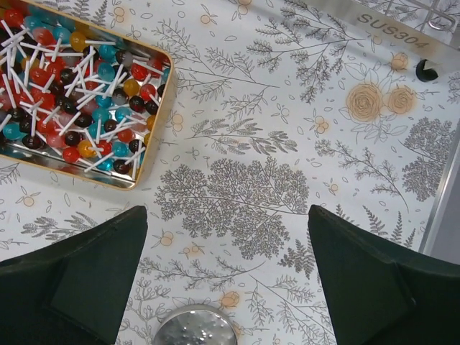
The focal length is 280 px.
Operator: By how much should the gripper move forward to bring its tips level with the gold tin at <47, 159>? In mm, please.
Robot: ~94 mm
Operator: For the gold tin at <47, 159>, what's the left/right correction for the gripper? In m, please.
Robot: 0.167 m left
